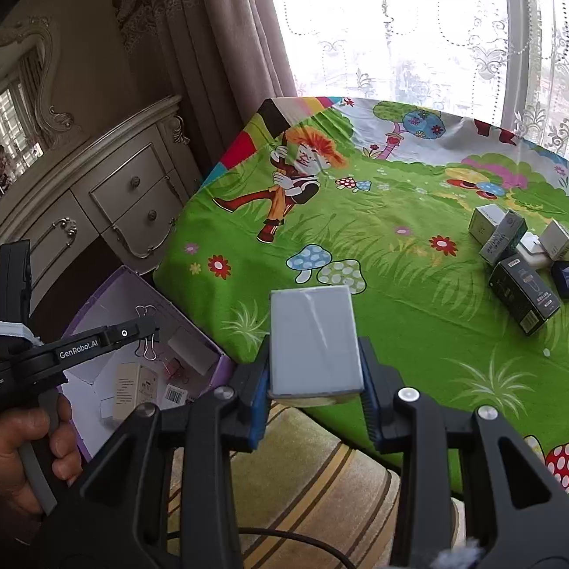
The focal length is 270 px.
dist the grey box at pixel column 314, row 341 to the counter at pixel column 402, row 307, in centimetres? 19.7 centimetres
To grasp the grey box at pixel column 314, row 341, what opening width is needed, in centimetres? 3.2 centimetres
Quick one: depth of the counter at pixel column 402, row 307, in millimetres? 272 millimetres
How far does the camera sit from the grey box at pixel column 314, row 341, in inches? 3.8 inches
